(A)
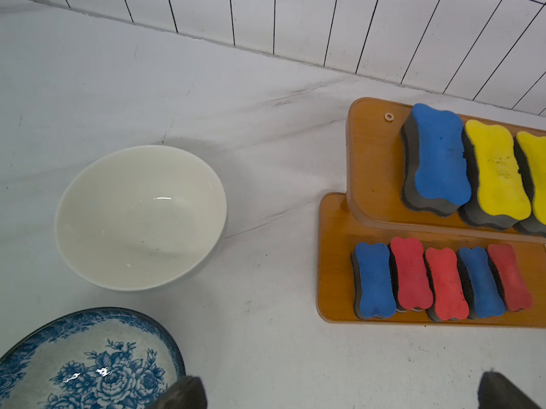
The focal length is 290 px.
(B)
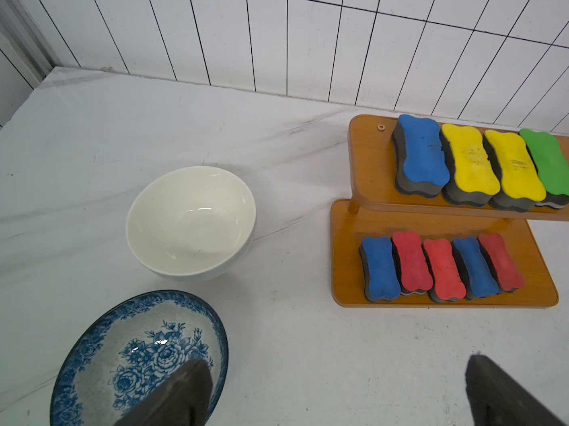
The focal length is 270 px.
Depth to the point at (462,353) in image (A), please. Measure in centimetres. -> 25.9 cm.
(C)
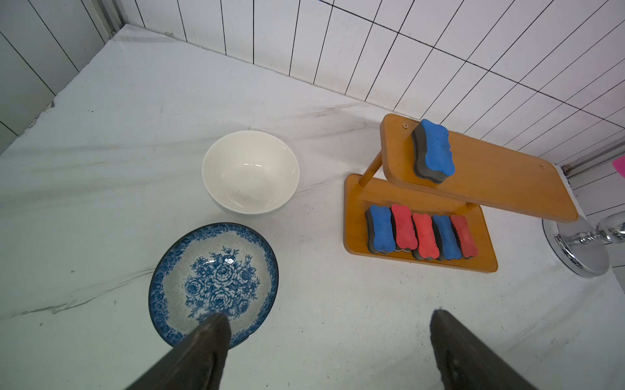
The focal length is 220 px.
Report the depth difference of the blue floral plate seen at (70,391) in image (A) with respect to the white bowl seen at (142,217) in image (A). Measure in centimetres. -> -7.1 cm.
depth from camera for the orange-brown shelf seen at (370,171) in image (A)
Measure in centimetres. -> 18.2 cm.
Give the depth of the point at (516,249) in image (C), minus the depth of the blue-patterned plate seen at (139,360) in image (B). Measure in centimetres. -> 17.0 cm.
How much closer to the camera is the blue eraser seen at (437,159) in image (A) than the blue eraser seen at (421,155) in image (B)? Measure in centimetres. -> 3.3 cm.
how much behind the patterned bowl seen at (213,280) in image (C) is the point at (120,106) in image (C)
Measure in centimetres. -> 6.9 cm.
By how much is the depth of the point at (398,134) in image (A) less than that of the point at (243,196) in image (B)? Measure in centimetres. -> 10.6 cm.
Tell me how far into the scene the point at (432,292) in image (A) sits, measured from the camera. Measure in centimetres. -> 26.2 cm.
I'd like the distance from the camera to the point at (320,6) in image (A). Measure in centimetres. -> 37.9 cm.
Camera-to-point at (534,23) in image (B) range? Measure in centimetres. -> 35.2 cm.
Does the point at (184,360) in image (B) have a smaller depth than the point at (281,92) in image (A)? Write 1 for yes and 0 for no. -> 1
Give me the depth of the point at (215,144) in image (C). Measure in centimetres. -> 27.8 cm.
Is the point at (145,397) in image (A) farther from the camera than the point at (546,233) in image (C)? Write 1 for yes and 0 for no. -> 0
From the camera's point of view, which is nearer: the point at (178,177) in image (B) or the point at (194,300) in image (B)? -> The point at (194,300) in image (B).
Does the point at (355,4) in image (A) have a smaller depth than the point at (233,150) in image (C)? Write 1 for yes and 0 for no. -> 0
